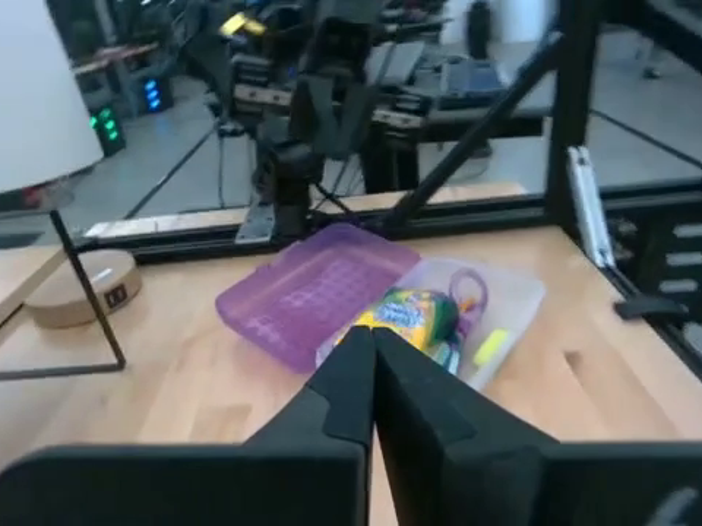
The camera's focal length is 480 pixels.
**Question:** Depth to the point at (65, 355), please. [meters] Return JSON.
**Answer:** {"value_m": 0.508}

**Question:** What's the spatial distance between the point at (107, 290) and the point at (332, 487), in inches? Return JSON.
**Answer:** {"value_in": 24.1}

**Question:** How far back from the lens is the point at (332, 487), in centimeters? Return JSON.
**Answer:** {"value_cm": 3.6}

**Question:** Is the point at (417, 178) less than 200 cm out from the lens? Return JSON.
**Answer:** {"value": true}

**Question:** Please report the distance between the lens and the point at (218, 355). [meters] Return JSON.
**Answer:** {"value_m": 0.480}

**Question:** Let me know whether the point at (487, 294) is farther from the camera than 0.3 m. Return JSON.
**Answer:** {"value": true}

